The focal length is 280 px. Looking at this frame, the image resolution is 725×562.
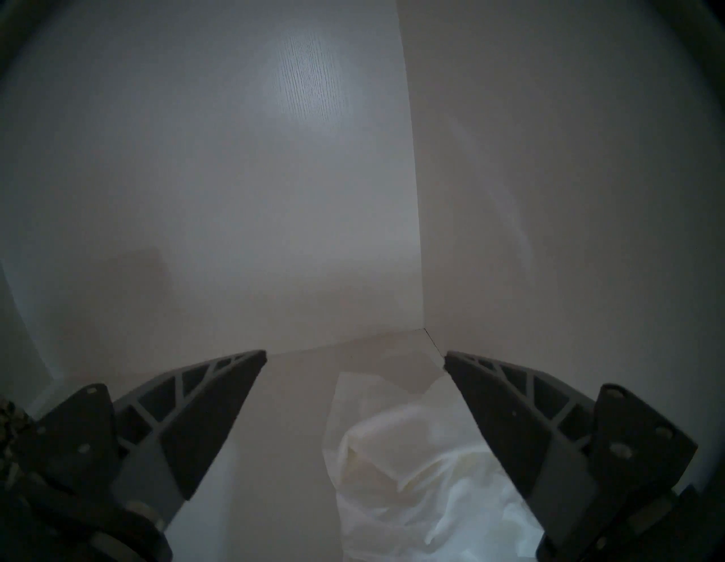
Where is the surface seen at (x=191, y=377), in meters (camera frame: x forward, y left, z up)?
(0.074, 0.048, -0.029)

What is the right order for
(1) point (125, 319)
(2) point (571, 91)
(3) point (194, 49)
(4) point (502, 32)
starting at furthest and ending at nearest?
1. (1) point (125, 319)
2. (3) point (194, 49)
3. (4) point (502, 32)
4. (2) point (571, 91)

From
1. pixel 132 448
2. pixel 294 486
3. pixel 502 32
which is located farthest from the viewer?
pixel 294 486

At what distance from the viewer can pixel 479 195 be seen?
283 millimetres

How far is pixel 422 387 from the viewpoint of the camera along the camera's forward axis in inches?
16.45

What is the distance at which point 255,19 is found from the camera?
0.342 meters

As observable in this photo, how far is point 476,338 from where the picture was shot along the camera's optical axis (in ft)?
1.134

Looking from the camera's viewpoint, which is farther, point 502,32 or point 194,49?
point 194,49

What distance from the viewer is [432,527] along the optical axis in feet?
0.531

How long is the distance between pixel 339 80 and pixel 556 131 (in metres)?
0.340

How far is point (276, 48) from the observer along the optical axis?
0.363 metres

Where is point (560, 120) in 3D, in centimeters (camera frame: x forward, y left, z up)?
(16.0, -13.6, 10.5)

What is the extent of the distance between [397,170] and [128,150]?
450 millimetres

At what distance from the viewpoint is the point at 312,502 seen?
0.278 m

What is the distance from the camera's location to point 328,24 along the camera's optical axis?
0.356 m

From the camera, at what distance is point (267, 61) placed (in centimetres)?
36.9

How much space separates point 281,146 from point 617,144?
0.417 m

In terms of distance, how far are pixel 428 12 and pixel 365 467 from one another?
1.652ft

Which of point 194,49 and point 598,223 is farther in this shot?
point 194,49

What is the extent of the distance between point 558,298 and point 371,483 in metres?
0.215

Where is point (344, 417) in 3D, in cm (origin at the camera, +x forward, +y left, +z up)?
(37.4, 2.0, -19.8)

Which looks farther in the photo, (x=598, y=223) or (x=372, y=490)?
(x=372, y=490)

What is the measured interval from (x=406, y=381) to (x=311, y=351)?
208mm
